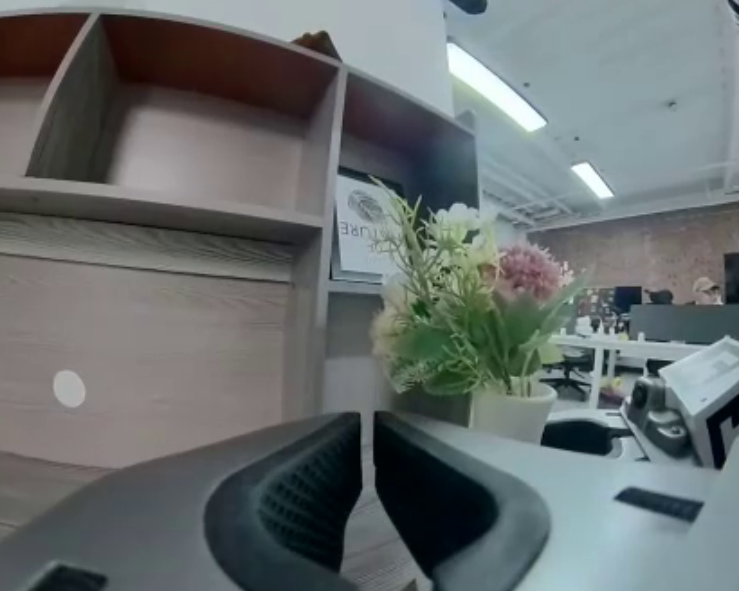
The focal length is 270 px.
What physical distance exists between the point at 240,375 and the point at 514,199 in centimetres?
441.8

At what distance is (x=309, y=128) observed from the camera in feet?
1.218

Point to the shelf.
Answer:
[114, 130]

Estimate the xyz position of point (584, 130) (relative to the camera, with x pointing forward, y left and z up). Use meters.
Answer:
(2.242, -2.394, 1.807)

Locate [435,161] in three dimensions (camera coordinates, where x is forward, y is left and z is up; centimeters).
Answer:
(49.8, -13.2, 26.8)

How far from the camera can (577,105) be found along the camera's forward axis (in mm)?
1922

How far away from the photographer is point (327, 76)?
0.297 meters

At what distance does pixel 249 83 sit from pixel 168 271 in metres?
0.282

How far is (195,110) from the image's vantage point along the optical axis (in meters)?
0.310

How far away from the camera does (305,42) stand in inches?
10.22

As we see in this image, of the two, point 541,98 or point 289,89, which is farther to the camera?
point 541,98

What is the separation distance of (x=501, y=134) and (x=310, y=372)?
130.02 inches

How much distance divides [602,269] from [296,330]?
5.137 m

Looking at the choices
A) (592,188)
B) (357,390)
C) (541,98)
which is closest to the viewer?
(357,390)

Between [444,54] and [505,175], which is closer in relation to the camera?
[444,54]

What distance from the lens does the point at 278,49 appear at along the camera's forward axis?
24.8 cm

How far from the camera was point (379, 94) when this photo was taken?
33.4cm

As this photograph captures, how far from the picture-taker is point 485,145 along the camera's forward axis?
2777mm
